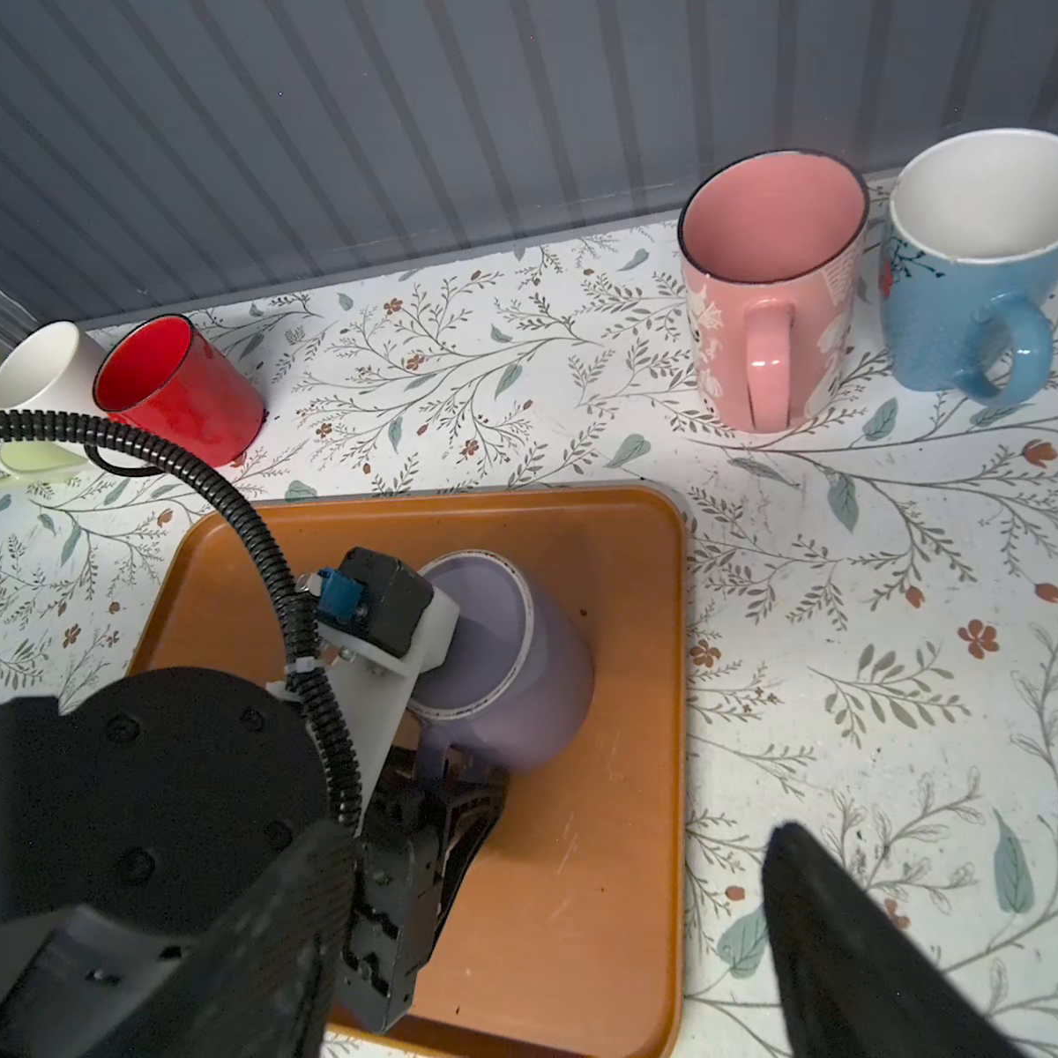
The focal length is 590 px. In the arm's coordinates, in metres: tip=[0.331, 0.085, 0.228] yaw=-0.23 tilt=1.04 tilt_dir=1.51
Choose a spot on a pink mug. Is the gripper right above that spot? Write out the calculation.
Pink mug: at (772, 222)
Going straight down, the gripper lands at: (679, 885)
Gap right in the image ≈ 0.093 m
Gap up in the image ≈ 0.291 m
Image right, in the arm's axes = (cos(yaw), sin(yaw)) = (cos(-0.23), sin(-0.23)) = (0.974, -0.228)
Image up, in the arm's axes = (-sin(yaw), cos(yaw)) = (0.228, 0.974)
Move = gap right × image right + gap up × image up = 0.093 × (0.974, -0.228) + 0.291 × (0.228, 0.974) = (0.157, 0.262) m
Goal = tip + move = (0.331, 0.085) + (0.157, 0.262) = (0.488, 0.347) m
Length of the move = √(0.157² + 0.262²) = 0.305 m
Lined up (within 0.02 m)? 0.305 ≥ 0.02, so no
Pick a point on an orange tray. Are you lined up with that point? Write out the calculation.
Orange tray: at (555, 972)
Going straight down, the gripper lands at: (679, 885)
Gap right in the image ≈ -0.061 m
Gap up in the image ≈ -0.031 m
Image right, in the arm's axes = (cos(yaw), sin(yaw)) = (cos(-0.23), sin(-0.23)) = (0.974, -0.228)
Image up, in the arm's axes = (-sin(yaw), cos(yaw)) = (0.228, 0.974)
Move = gap right × image right + gap up × image up = -0.061 × (0.974, -0.228) + (-0.031) × (0.228, 0.974) = (-0.066, -0.016) m
Goal = tip + move = (0.331, 0.085) + (-0.066, -0.016) = (0.265, 0.069) m
Length of the move = √((-0.066)² + (-0.016)²) = 0.068 m
Lined up (within 0.02 m)? 0.068 ≥ 0.02, so no
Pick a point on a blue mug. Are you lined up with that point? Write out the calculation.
Blue mug: at (995, 200)
Going straight down, the gripper lands at: (679, 885)
Gap right in the image ≈ 0.200 m
Gap up in the image ≈ 0.278 m
Image right, in the arm's axes = (cos(yaw), sin(yaw)) = (cos(-0.23), sin(-0.23)) = (0.974, -0.228)
Image up, in the arm's axes = (-sin(yaw), cos(yaw)) = (0.228, 0.974)
Move = gap right × image right + gap up × image up = 0.200 × (0.974, -0.228) + 0.278 × (0.228, 0.974) = (0.258, 0.225) m
Goal = tip + move = (0.331, 0.085) + (0.258, 0.225) = (0.589, 0.310) m
Length of the move = √(0.258² + 0.225²) = 0.342 m
Lined up (within 0.02 m)? 0.342 ≥ 0.02, so no
